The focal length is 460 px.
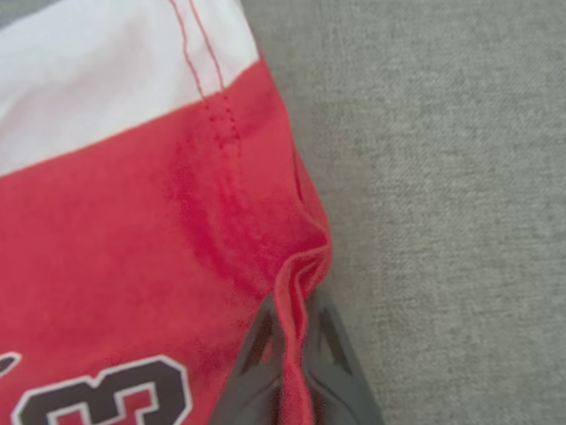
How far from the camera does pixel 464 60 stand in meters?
0.119

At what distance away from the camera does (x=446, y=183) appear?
0.353ft

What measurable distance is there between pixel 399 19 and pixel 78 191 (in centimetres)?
9.1

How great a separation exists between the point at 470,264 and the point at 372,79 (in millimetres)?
52

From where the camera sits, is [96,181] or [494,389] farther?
[96,181]

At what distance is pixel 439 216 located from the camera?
10.5 cm

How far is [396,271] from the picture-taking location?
0.332 ft

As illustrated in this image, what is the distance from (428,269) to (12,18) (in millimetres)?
128

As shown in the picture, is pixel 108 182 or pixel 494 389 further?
pixel 108 182

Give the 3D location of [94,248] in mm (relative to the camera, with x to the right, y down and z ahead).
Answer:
(-44, 9, 108)

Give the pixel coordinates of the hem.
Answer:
(302, 266)

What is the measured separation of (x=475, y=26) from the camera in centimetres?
12.2

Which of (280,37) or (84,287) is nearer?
(84,287)

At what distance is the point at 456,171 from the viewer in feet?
0.355

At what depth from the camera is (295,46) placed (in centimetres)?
12.3

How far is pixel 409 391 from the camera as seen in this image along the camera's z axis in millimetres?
92

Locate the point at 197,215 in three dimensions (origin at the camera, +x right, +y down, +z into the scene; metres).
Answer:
(-0.019, 0.001, 0.108)

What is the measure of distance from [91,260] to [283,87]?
0.062 meters
